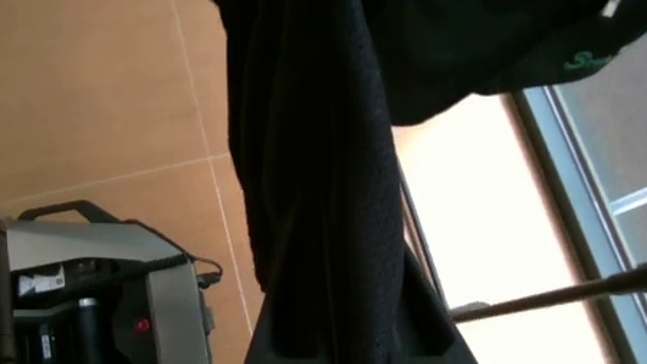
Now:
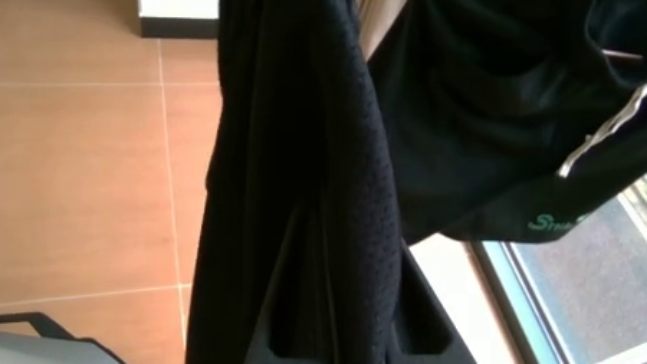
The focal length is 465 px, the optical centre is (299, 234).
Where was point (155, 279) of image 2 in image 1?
[186, 154]
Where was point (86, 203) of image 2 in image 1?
[105, 83]
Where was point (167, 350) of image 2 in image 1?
[207, 221]
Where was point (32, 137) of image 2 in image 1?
[34, 16]
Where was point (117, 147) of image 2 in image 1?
[122, 16]
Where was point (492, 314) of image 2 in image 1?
[527, 159]
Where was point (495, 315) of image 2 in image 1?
[530, 160]
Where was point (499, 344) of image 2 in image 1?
[533, 189]
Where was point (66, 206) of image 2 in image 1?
[86, 88]
